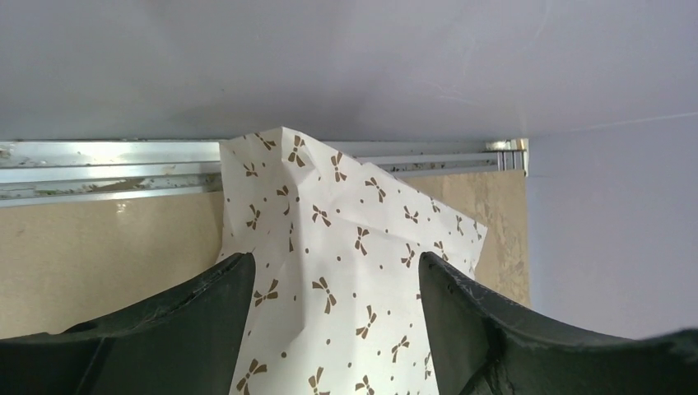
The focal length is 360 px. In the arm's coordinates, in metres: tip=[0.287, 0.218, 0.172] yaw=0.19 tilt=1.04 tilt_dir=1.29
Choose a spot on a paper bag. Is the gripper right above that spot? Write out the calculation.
Paper bag: pixel (335, 225)
Where the gripper would land: (303, 252)
Error right in the picture ≈ 0.026 m
Error up in the picture ≈ 0.012 m
Picture right, in the arm's axes = (cos(yaw), sin(yaw)) = (cos(0.19), sin(0.19)) = (0.982, 0.189)
Picture up, in the arm's axes = (-sin(yaw), cos(yaw)) = (-0.189, 0.982)
Move = error right · picture right + error up · picture up = 0.026 · (0.982, 0.189) + 0.012 · (-0.189, 0.982) = (0.023, 0.017) m
Goal = tip + move = (0.287, 0.218) + (0.023, 0.017) = (0.310, 0.235) m
Distance to move = √(0.023² + 0.017²) = 0.029 m
Lined up (within 0.02 m)? 0.029 ≥ 0.02, so no
